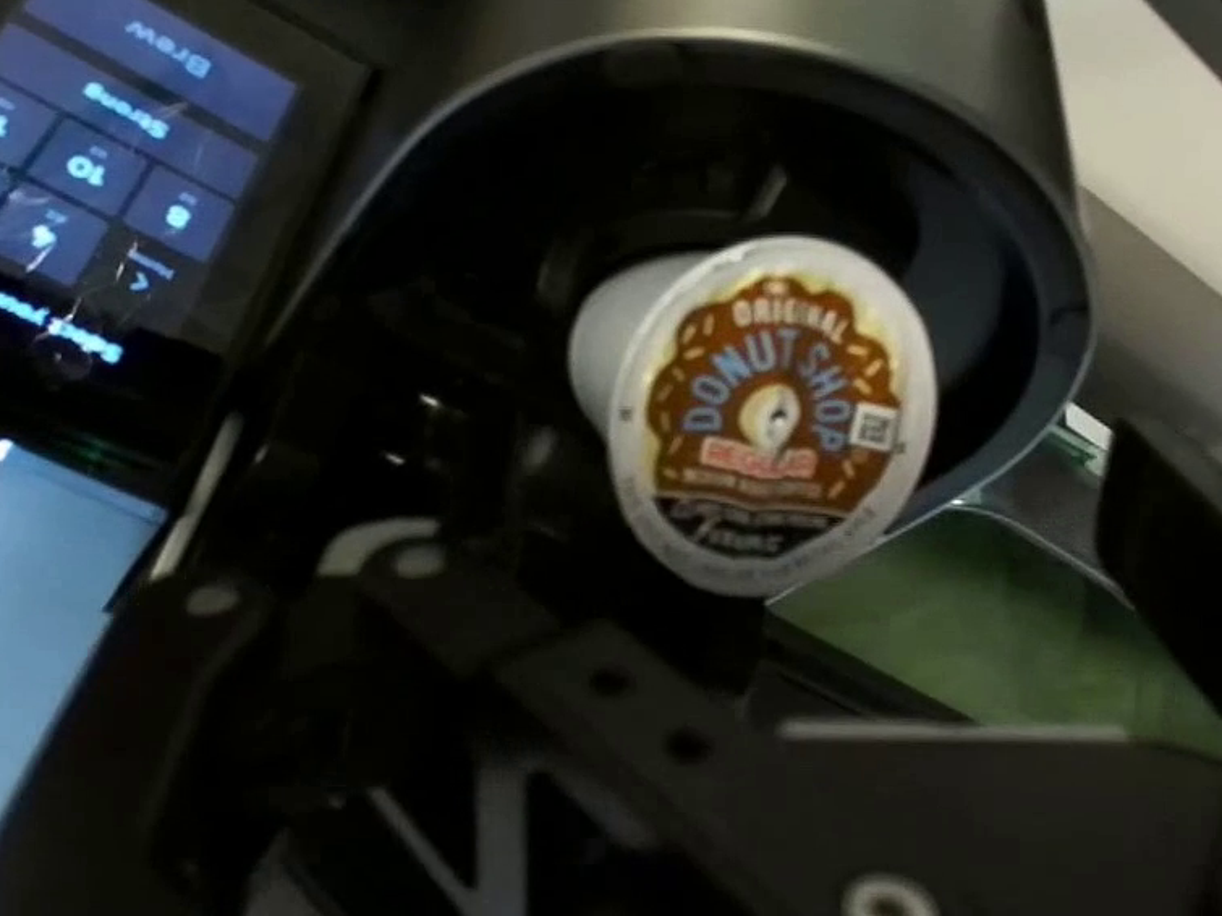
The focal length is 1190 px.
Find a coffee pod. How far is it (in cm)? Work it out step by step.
Position in the image: (748, 355)
Opposite edges: (611, 466), (930, 343)
Apparent size = sqrt((930 - 611)^2 + (466 - 343)^2) = 342 px
True size: about 4.9 cm
Depth = focal length * true size / apparent size = 1190 * 4.9 / 342 = 17.0 cm
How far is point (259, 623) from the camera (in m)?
0.11
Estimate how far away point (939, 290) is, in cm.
19.1
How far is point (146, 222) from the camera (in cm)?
22.4
